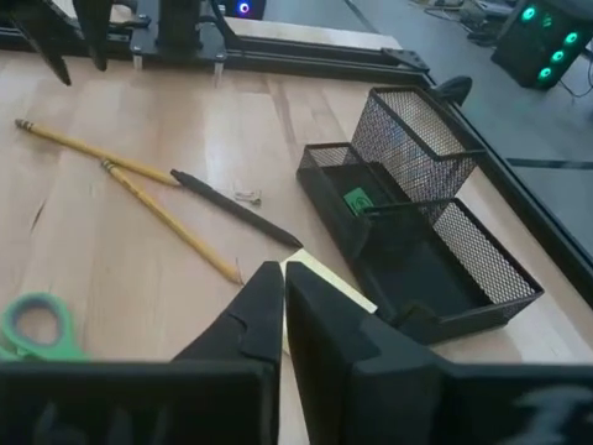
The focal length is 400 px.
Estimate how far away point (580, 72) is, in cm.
293.3
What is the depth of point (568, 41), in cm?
262.9
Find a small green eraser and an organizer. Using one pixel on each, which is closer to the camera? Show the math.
Small green eraser: at (356, 195), depth ≈ 39.1 cm
Organizer: at (449, 286), depth ≈ 34.6 cm
Depths: 34.6 < 39.1
Closer: organizer
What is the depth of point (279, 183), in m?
0.410
